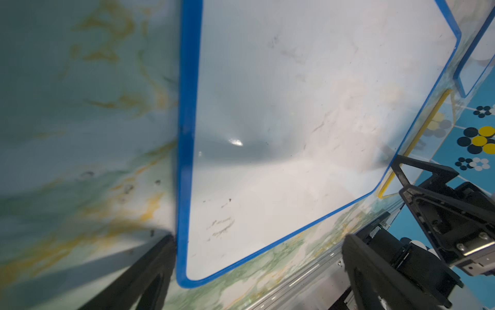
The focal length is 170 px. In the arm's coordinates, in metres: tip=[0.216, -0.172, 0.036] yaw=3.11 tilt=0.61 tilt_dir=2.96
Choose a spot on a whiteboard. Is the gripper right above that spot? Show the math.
Whiteboard: at (308, 81)
Where the gripper would land: (229, 211)
Gap right in the picture ≈ 0.054 m
Gap up in the picture ≈ 0.072 m
Picture right, in the arm's axes = (cos(yaw), sin(yaw)) = (cos(3.11), sin(3.11)) = (-1.000, 0.032)
Picture up, in the arm's axes = (-sin(yaw), cos(yaw)) = (-0.032, -1.000)
Move = gap right * picture right + gap up * picture up = 0.054 * (-1.000, 0.032) + 0.072 * (-0.032, -1.000) = (-0.056, -0.070) m
New position = tip + move = (0.216, -0.172) + (-0.056, -0.070) = (0.160, -0.242) m
Distance to move = sqrt((-0.056)^2 + (-0.070)^2) = 0.090 m
Lined up (within 0.02 m)? 0.090 >= 0.02, so no
